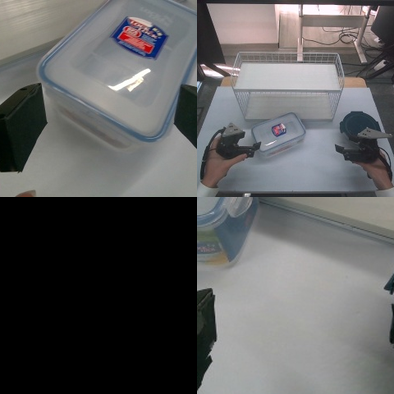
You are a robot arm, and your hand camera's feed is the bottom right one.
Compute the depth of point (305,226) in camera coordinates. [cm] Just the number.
27.6

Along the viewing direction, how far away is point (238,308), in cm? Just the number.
22.5

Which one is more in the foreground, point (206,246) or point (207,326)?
point (207,326)

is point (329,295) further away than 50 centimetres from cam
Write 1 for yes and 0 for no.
0

